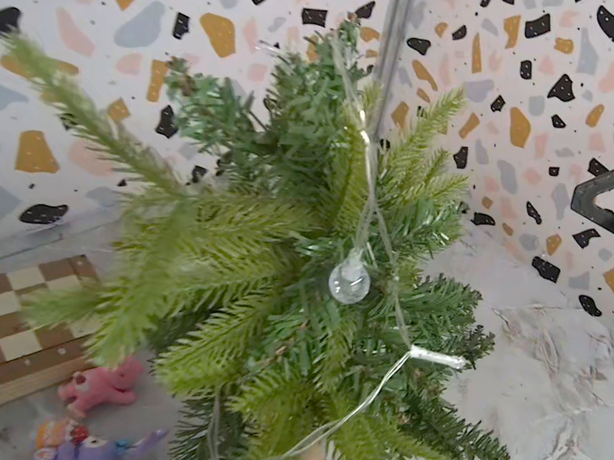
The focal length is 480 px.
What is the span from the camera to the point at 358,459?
0.204 meters

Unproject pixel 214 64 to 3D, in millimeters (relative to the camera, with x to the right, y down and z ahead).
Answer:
(-107, -200, 712)

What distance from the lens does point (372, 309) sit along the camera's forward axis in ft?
0.748

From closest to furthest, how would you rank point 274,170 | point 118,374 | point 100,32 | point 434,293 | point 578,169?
1. point 274,170
2. point 434,293
3. point 118,374
4. point 100,32
5. point 578,169

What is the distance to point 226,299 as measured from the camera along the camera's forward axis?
0.239 meters

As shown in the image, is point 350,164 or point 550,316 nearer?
point 350,164

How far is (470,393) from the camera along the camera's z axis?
21.78 inches

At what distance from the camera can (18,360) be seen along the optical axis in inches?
19.42

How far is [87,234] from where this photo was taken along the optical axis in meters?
0.664

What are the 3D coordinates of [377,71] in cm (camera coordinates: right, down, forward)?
(14.1, -27.4, 92.5)

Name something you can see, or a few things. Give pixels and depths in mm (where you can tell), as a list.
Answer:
- string lights [349,282]
- pink toy [100,384]: 492 mm
- purple toy [83,449]: 439 mm

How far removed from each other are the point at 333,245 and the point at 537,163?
2.162 ft

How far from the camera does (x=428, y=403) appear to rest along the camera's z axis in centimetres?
28.1

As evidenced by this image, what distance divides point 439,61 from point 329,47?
686 mm

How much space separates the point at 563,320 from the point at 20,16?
730 millimetres

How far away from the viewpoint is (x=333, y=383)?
22.2 centimetres

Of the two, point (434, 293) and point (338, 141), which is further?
point (434, 293)

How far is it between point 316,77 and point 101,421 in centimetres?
39.7
